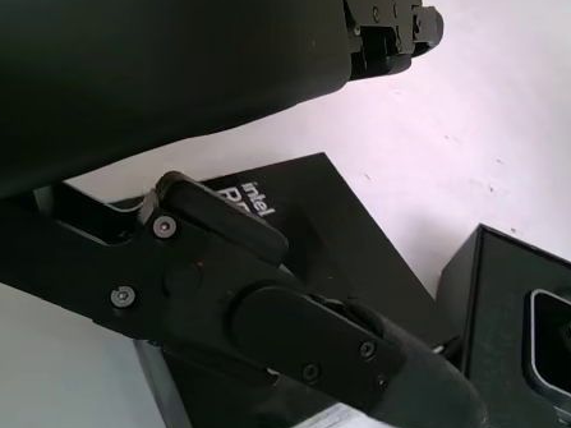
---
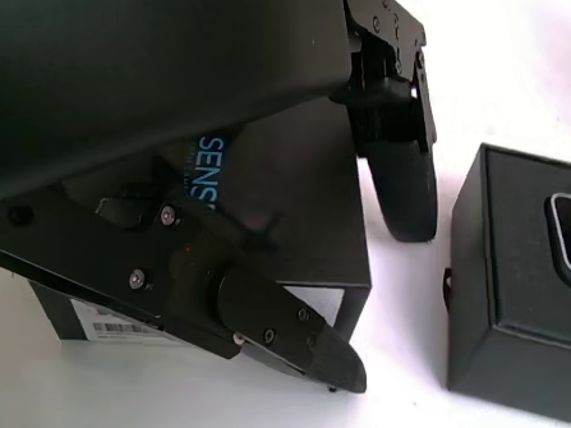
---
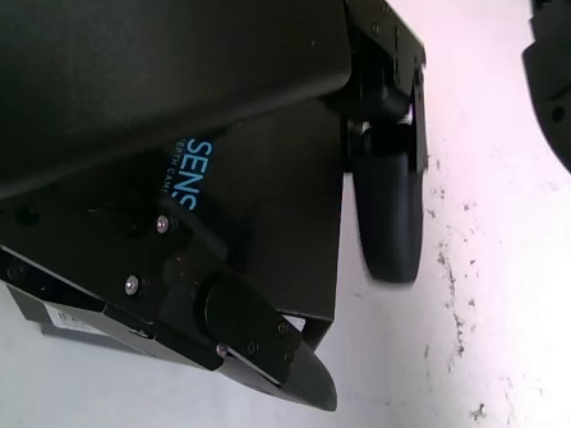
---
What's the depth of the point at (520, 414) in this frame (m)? Depth: 0.248m.
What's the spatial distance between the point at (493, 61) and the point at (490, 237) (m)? approx 0.134m
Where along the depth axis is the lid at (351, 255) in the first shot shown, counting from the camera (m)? 0.170m.
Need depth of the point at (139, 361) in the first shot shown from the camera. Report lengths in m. That's 0.168m.
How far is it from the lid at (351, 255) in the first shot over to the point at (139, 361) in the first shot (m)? It's about 0.078m.
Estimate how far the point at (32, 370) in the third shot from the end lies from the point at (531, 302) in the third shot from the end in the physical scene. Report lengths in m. Straight line: 0.162m.
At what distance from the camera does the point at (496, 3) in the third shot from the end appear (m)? About 0.354m from the camera.
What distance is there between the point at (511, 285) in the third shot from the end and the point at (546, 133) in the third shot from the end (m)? Roughly 0.145m.
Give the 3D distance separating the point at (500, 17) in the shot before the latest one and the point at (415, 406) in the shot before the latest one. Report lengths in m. Roughly 0.256m in a straight line.
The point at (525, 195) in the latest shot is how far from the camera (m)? Looks like 0.304m.
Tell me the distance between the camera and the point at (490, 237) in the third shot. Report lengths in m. I'd estimate 0.280m.
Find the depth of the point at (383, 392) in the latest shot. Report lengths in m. 0.221m or so.
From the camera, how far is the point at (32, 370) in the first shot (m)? 0.161m.
